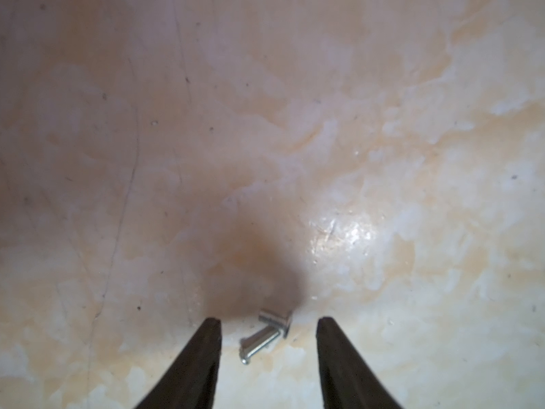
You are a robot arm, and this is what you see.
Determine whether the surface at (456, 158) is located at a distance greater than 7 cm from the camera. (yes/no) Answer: Yes
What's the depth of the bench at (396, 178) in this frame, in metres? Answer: 0.104 m
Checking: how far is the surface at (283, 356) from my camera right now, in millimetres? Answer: 119 mm
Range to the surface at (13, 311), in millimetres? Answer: 103 mm
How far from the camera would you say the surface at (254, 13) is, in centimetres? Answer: 8.6 cm
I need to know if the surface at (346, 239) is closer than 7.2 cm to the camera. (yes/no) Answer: No
